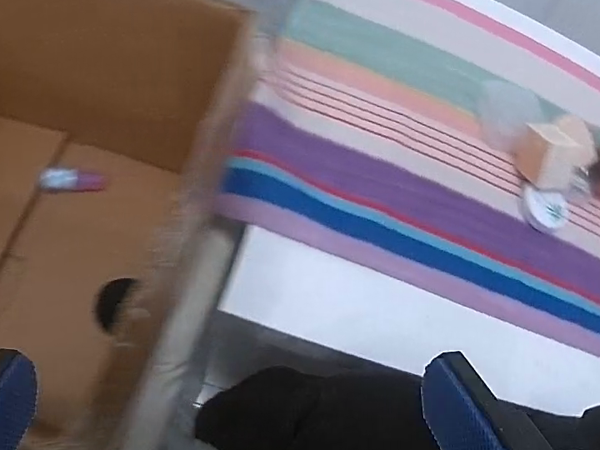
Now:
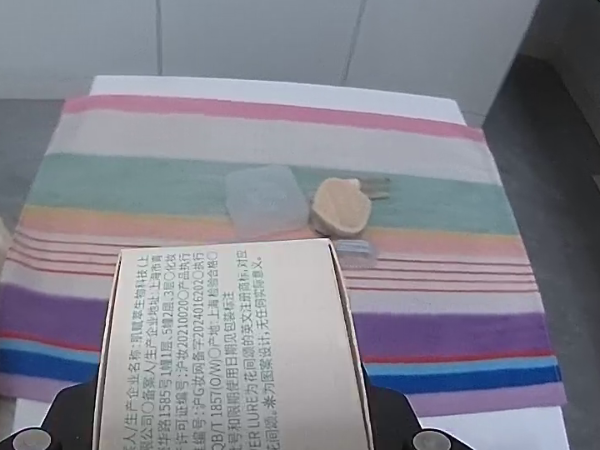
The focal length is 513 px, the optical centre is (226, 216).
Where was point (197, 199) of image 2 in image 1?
[451, 89]
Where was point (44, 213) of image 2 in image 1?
[302, 50]
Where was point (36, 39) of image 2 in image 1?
out of view
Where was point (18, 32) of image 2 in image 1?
out of view
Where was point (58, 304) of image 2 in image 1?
[312, 142]
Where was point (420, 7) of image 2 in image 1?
out of view
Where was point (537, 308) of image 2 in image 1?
out of view
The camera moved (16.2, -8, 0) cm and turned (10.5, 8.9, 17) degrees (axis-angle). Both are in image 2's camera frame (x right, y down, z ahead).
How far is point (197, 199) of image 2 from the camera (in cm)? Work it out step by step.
Match in image 1: (451, 89)
Lens distortion: too large to triangulate
Estimated depth ≈ 57.5 cm
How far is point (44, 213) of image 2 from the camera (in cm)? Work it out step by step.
Match in image 1: (302, 50)
Lens distortion: too large to triangulate
Estimated depth ≈ 54.9 cm
